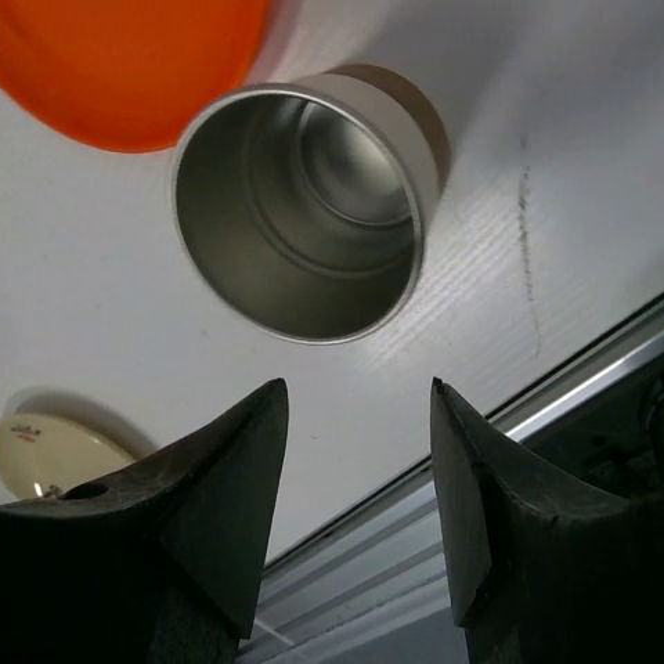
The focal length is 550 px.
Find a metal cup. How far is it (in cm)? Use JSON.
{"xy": [307, 180], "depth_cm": 23.0}
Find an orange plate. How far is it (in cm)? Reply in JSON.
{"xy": [118, 75], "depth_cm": 22.5}
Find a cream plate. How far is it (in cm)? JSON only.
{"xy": [43, 455], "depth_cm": 40.5}
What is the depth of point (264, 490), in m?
0.12
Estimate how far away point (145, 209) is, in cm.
26.6
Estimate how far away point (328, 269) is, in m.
0.20
